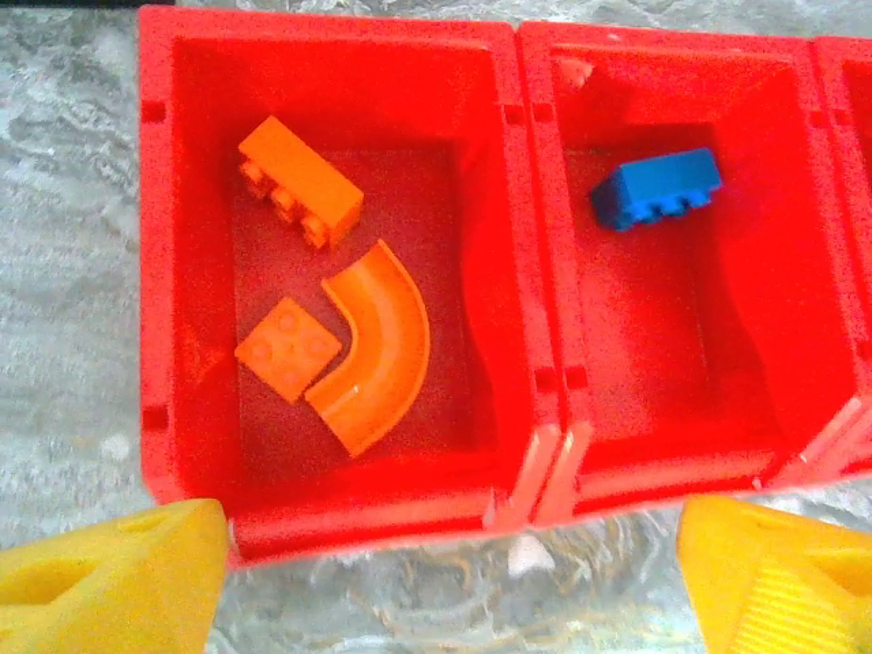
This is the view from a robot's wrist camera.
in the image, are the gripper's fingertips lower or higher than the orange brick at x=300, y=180 lower
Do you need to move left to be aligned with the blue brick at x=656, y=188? no
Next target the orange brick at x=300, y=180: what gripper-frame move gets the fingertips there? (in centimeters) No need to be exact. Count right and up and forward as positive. [-6, +3, +14]
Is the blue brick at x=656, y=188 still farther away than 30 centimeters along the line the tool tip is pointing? no
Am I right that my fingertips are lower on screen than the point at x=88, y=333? yes
